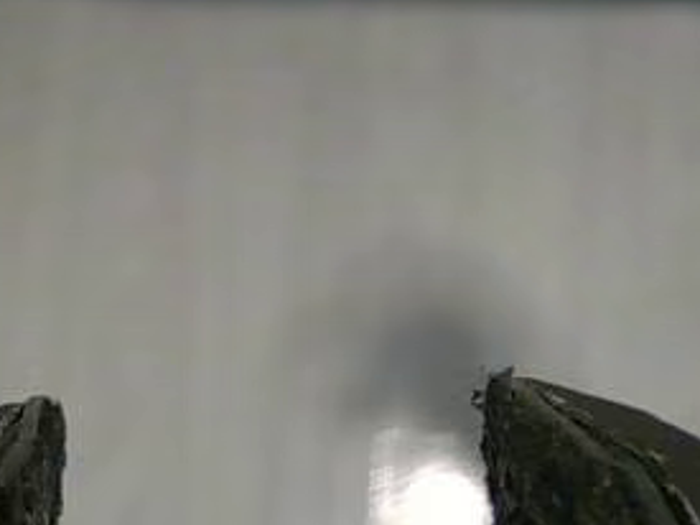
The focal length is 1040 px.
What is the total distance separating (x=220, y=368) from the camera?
2.139 ft

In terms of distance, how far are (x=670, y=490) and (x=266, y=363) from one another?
58.2 centimetres

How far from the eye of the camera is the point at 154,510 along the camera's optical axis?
2.068 ft

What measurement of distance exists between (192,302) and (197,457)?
0.327 feet

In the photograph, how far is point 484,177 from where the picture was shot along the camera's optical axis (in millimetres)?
699

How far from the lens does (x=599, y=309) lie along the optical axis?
2.235 ft

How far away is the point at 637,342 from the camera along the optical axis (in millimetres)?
679

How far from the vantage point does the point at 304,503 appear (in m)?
0.63

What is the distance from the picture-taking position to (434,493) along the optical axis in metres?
0.64

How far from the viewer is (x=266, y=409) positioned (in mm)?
646

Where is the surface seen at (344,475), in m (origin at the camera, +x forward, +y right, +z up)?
(0.638, -0.004, -0.131)

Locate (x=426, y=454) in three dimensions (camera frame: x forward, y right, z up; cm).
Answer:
(64.6, 4.5, -11.8)

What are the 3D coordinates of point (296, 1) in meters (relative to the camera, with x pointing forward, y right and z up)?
(0.736, -0.039, 0.180)

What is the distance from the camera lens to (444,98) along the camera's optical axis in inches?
28.11

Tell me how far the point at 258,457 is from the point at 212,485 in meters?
0.03
